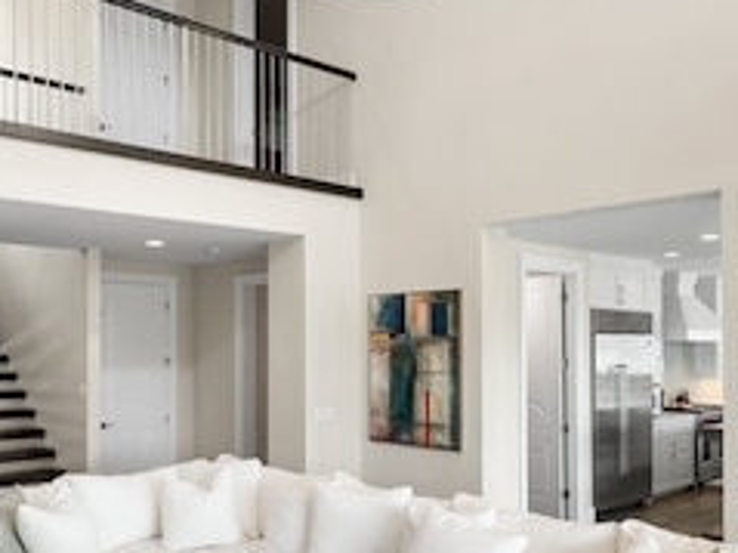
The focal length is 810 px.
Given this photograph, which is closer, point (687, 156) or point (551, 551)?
point (551, 551)

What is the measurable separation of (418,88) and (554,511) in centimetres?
373

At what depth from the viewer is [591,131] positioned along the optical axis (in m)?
5.25

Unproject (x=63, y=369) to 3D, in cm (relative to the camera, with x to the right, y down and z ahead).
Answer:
(-280, 87, 738)

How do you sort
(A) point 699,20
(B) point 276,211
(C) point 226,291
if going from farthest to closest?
1. (C) point 226,291
2. (B) point 276,211
3. (A) point 699,20

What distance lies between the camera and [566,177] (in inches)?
212

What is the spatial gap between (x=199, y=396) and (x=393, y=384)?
9.41 ft

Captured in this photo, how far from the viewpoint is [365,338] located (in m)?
6.75

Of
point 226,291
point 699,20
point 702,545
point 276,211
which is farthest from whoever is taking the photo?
point 226,291

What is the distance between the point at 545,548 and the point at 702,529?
4274mm

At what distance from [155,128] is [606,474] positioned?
546cm

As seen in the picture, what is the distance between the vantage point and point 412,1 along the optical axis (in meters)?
6.47

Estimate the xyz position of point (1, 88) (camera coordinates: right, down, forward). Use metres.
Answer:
(-3.48, -1.75, 7.86)

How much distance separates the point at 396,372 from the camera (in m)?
6.39

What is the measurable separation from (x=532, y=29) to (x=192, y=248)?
3.33 m

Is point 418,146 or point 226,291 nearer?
point 418,146

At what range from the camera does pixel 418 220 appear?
637cm

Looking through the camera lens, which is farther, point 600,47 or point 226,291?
point 226,291

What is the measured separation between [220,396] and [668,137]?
5.10 meters

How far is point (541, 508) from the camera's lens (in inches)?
274

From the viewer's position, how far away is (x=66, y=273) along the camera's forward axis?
752 centimetres

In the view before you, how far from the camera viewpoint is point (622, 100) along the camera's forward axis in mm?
5102

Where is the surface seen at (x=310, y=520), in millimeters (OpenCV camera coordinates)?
(-326, 1369, 4411)
